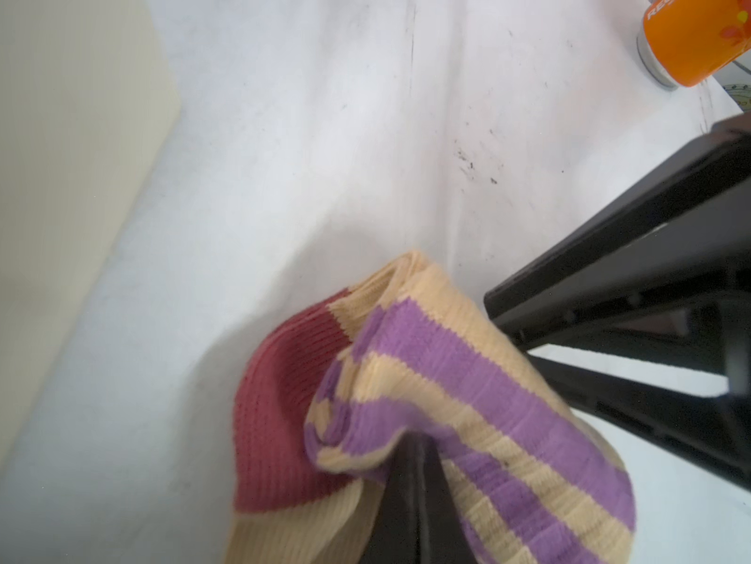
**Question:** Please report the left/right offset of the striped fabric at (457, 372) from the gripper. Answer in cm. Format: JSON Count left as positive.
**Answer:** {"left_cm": -1.1}

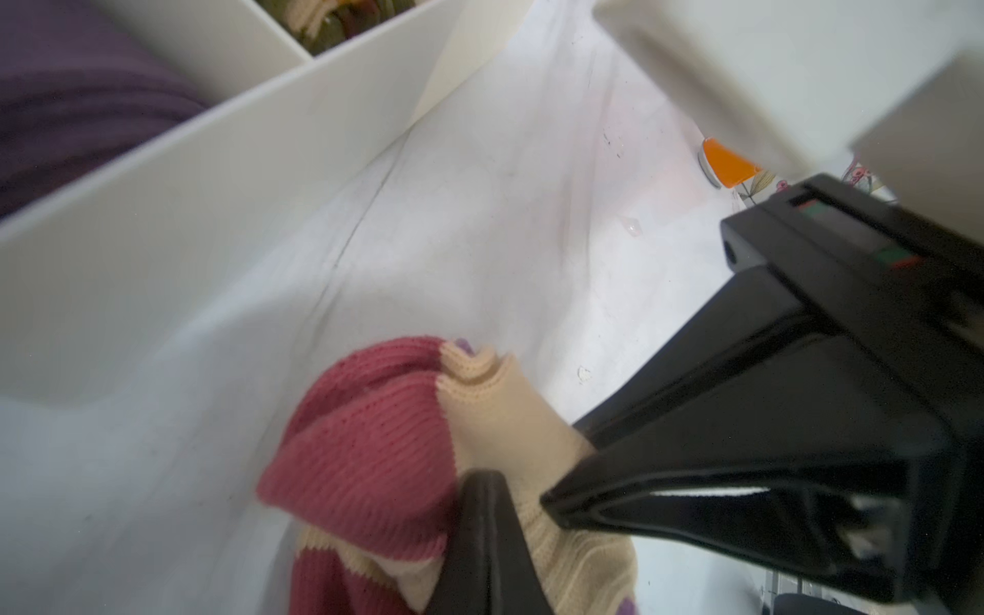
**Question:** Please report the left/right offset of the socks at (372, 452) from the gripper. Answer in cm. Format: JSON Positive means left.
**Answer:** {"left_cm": 2.2}

